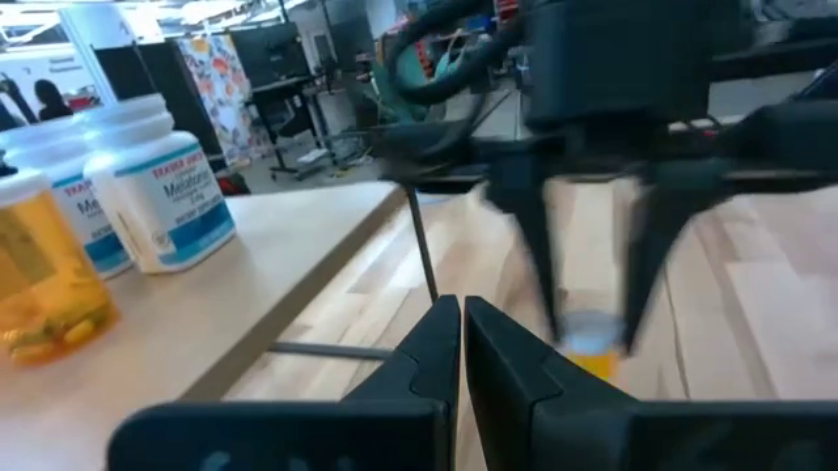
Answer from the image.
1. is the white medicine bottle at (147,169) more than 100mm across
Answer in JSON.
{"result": false}
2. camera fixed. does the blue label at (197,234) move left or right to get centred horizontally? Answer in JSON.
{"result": "right"}
